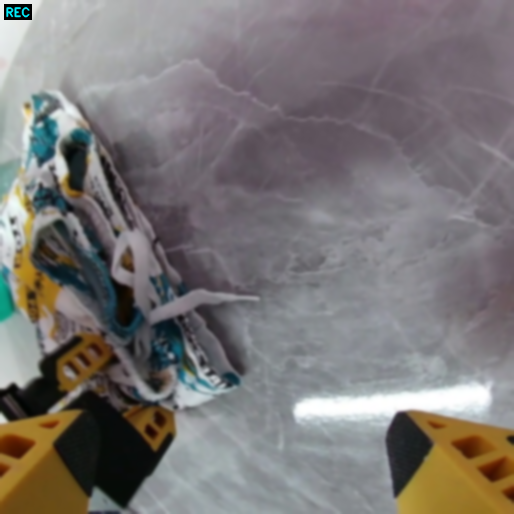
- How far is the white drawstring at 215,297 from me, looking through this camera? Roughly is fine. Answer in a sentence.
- In camera coordinates, the white drawstring at 215,297 has a depth of 19 cm.
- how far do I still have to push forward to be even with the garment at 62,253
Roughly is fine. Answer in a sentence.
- In the gripper's forward direction, the gap from the tips to the garment at 62,253 measures 12 cm.
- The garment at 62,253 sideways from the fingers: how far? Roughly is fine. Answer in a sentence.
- The left/right displacement of the garment at 62,253 relative to the tool tip is 11 cm left.
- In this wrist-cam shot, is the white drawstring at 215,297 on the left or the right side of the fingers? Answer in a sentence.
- From the hand's current position, the white drawstring at 215,297 is to the left.
